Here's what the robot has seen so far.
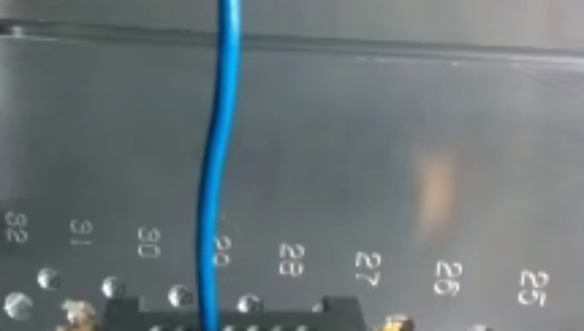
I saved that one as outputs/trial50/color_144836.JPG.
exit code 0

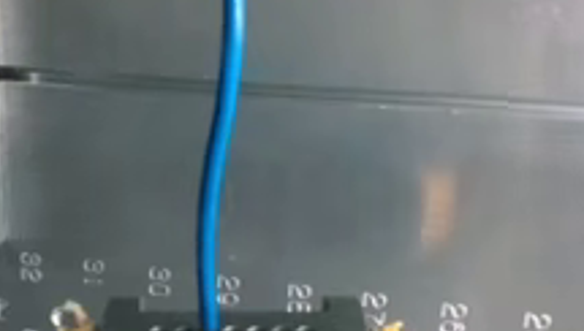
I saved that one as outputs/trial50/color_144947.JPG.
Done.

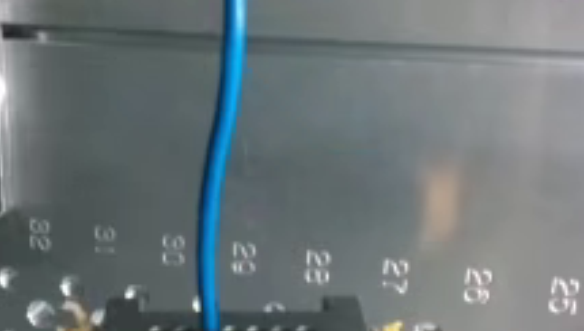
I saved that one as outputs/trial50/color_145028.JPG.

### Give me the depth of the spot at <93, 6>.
around 21.0 cm

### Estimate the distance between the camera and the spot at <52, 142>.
around 22.0 cm

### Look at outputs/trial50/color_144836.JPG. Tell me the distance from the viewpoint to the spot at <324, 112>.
around 20.5 cm

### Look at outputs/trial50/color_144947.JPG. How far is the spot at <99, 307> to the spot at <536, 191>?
around 12.3 cm

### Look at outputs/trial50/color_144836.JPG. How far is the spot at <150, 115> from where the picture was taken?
around 21.3 cm

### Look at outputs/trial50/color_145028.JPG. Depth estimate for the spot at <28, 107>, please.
around 21.9 cm

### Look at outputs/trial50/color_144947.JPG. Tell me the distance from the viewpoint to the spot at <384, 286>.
around 21.5 cm

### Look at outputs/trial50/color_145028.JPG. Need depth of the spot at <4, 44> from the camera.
around 21.7 cm

